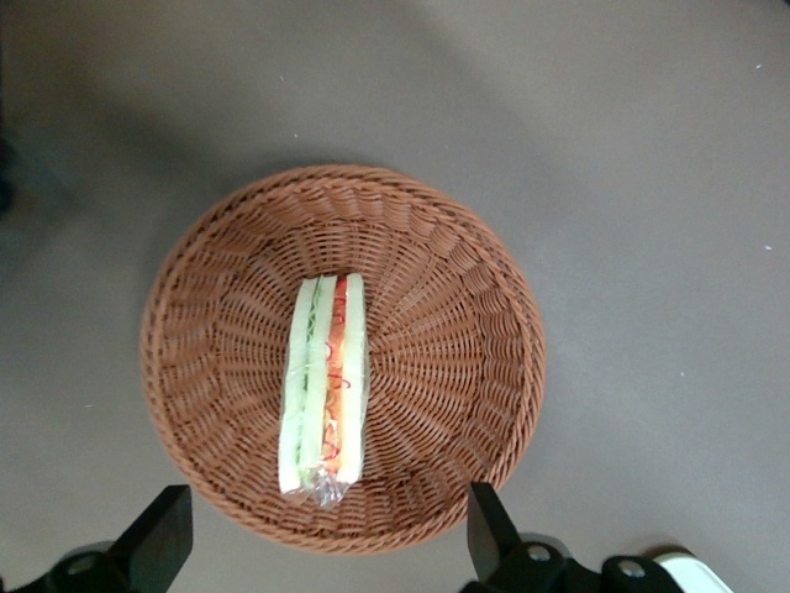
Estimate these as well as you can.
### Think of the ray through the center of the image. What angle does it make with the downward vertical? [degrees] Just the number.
10

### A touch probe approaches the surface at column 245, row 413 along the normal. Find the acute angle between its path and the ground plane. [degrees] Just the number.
83

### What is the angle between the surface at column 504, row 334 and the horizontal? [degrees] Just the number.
64

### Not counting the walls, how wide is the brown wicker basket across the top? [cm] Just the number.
27

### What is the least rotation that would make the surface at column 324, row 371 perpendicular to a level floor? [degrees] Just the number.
46

